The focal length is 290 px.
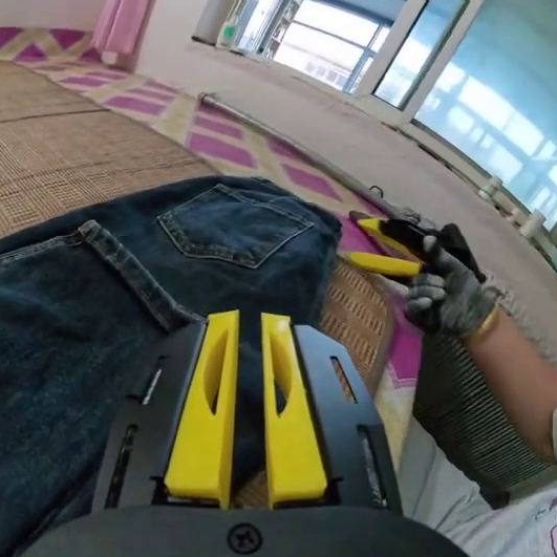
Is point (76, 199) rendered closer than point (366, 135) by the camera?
Yes

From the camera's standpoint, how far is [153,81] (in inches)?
52.86

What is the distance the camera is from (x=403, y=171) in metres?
1.096

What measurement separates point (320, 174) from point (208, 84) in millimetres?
788

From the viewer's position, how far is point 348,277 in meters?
0.485

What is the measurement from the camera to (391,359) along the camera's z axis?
1.245ft

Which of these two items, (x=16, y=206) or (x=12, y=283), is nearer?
(x=12, y=283)

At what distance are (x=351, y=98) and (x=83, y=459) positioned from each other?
140.6cm

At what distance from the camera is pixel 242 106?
1.249m

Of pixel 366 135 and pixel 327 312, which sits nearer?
pixel 327 312

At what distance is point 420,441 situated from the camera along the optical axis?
0.477 metres

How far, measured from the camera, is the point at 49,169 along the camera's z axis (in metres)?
0.351

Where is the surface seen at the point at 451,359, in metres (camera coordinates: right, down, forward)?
(0.685, 0.298, 1.017)

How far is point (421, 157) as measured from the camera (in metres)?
1.057

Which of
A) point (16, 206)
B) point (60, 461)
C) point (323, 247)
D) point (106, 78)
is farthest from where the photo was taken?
point (106, 78)

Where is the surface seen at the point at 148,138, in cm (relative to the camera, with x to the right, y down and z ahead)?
(-28.4, -31.9, 58.5)

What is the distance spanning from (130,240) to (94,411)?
207mm

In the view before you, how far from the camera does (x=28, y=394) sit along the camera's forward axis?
11.5 cm

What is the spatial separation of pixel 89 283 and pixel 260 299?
161mm

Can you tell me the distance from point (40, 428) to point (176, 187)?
1.226 ft

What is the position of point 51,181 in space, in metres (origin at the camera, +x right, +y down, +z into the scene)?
(-0.315, -0.146, 0.331)

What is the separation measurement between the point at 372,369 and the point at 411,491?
0.255m

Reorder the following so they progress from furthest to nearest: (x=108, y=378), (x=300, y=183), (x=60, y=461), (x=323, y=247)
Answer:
(x=300, y=183) > (x=323, y=247) > (x=108, y=378) > (x=60, y=461)
